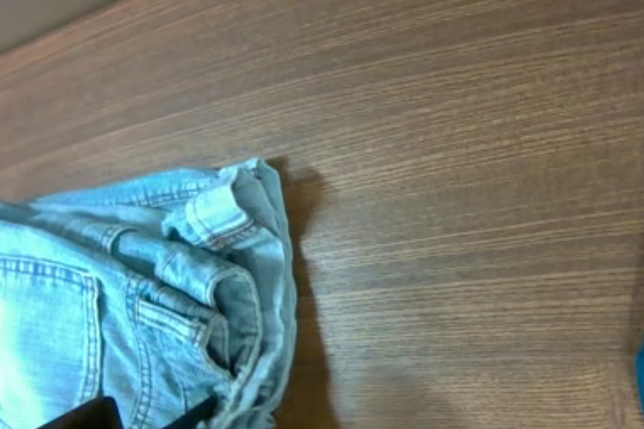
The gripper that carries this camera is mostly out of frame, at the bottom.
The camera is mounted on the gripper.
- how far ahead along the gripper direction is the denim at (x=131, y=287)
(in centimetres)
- 19.2 cm.
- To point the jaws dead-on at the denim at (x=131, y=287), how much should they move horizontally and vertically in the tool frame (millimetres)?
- Left: 152 mm, then down: 88 mm.
